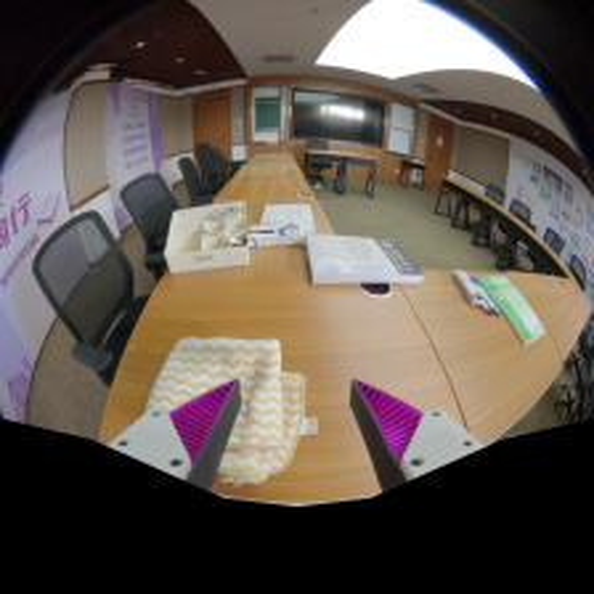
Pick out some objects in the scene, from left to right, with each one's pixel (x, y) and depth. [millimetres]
black mesh office chair: [149, 200]; 1093 mm
white compartment storage box: [197, 237]; 579 mm
black mesh office chair: [197, 194]; 1655 mm
wooden door: [210, 110]; 3742 mm
black mesh office chair: [213, 178]; 2152 mm
black mesh office chair: [229, 168]; 2225 mm
yellow striped cloth: [263, 438]; 229 mm
white thick book: [274, 213]; 828 mm
large black display screen: [314, 112]; 4064 mm
black mesh office chair: [319, 144]; 4038 mm
white thick book: [330, 258]; 553 mm
wooden door: [441, 131]; 4285 mm

